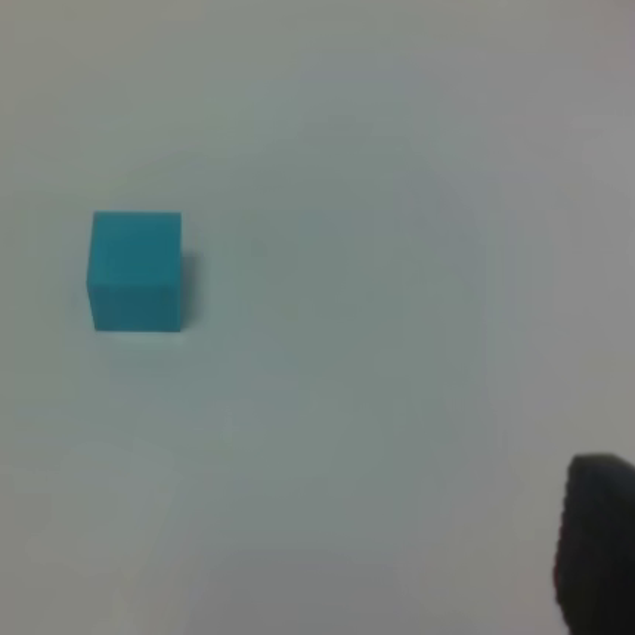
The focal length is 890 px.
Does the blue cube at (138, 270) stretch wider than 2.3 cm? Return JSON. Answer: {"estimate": true}
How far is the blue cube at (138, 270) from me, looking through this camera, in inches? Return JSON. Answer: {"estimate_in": 14}
